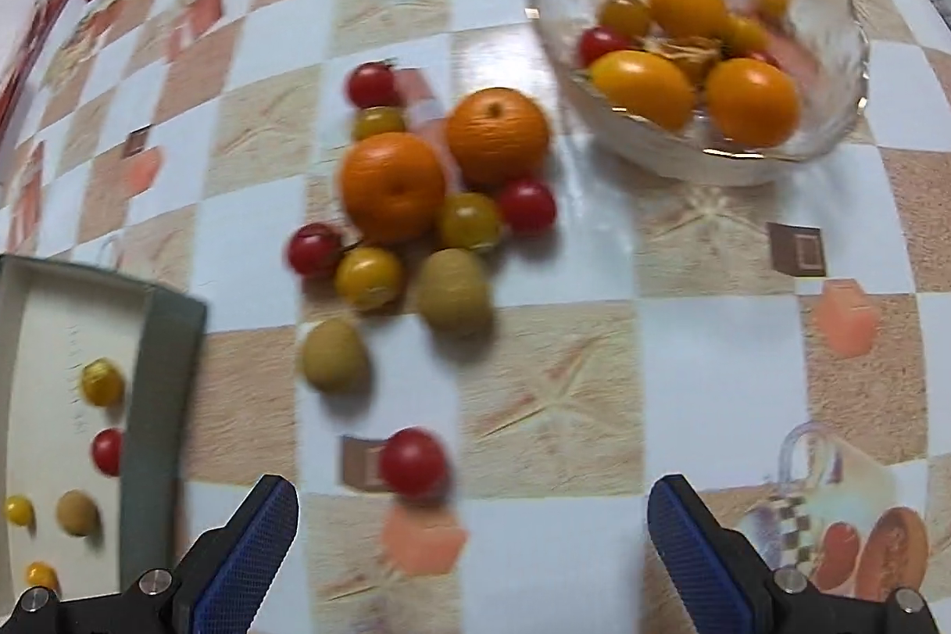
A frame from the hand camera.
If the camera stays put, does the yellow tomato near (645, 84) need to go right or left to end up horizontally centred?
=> Left.
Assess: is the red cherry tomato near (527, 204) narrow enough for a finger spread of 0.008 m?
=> No.
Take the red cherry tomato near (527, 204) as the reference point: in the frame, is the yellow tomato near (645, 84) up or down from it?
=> Up.
